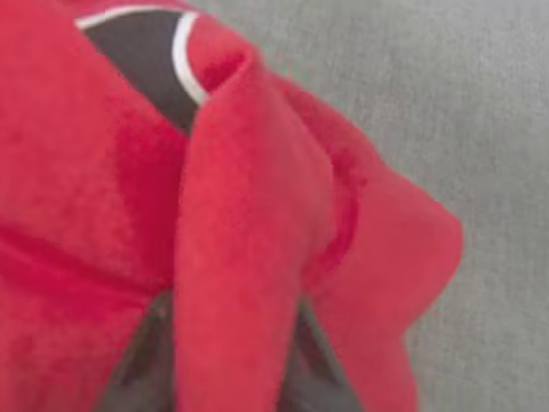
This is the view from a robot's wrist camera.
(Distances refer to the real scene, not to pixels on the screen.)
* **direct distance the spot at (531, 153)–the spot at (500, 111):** 2.0 cm
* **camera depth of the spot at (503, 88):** 22.7 cm
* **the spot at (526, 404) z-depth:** 15.6 cm
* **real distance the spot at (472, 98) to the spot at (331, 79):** 5.6 cm
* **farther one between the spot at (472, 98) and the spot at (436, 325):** the spot at (472, 98)
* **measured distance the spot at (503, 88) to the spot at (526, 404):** 12.5 cm
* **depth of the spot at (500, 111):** 21.9 cm
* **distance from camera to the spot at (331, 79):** 20.7 cm
